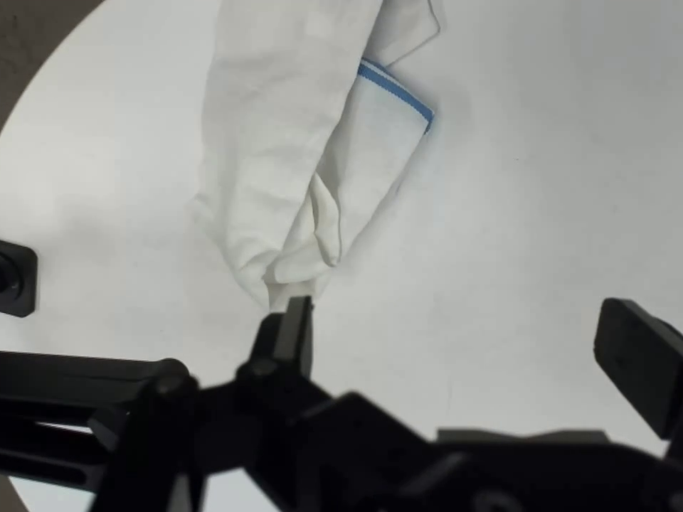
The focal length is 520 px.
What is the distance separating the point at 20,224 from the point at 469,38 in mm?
461

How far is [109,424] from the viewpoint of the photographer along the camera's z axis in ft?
0.928

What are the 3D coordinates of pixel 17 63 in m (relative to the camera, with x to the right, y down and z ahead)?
(-0.760, -0.452, 1.249)

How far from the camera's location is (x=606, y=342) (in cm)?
15.5

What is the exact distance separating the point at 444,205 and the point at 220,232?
0.208m

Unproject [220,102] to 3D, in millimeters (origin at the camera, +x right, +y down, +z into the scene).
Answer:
(-106, -135, 462)

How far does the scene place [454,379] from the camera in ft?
1.622

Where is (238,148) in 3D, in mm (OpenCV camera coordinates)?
(-92, -96, 470)

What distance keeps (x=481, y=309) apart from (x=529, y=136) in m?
0.156

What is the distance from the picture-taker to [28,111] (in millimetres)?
498

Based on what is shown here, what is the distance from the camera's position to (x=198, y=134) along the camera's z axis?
474 mm

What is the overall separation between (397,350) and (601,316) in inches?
13.66

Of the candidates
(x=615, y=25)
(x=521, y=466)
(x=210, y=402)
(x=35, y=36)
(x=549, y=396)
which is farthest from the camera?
(x=35, y=36)

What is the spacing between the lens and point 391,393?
51.0 cm

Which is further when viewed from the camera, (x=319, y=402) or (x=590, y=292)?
(x=590, y=292)

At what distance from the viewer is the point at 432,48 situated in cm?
41.8

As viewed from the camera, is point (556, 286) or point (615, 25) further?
point (556, 286)

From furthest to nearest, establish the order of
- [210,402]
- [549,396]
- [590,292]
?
[549,396]
[590,292]
[210,402]

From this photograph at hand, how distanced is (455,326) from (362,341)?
0.090 m

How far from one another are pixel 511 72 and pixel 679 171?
0.514ft

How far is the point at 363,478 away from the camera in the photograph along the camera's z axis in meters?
0.083

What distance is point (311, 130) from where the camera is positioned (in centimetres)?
45.3

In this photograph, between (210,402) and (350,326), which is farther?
(350,326)
